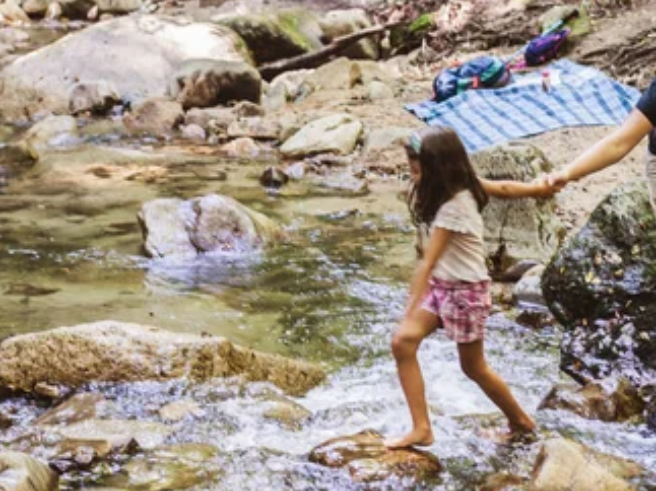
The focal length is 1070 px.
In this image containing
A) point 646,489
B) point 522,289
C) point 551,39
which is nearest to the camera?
point 646,489

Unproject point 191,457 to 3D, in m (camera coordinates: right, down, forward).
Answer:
(-0.64, 1.00, 5.00)

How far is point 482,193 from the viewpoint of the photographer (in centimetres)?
479

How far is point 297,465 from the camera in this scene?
16.0 feet

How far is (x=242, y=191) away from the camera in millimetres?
11139

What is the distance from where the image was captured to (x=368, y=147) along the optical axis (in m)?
12.6

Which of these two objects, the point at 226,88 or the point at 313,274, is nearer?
the point at 313,274

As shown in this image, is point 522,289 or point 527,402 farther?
point 522,289

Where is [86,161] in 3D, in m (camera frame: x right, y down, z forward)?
(-2.78, -0.97, 12.27)

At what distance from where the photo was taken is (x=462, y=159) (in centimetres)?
469

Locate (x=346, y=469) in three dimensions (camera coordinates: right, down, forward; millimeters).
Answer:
(82, 1011, 4779)

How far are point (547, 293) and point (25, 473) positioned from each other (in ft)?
11.4

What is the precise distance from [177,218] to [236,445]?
4050 millimetres

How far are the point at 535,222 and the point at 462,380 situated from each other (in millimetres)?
2643

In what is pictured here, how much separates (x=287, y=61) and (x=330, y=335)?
10896 millimetres

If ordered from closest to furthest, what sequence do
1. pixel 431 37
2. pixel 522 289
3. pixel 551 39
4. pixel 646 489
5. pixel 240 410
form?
pixel 646 489 → pixel 240 410 → pixel 522 289 → pixel 551 39 → pixel 431 37

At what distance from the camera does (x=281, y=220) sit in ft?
32.8

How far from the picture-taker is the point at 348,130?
1290cm

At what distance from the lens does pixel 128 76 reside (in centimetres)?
1587

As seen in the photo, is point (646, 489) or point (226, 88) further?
point (226, 88)

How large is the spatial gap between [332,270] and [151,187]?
3.45 m

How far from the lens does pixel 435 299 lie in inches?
191

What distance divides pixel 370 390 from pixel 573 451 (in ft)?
5.70
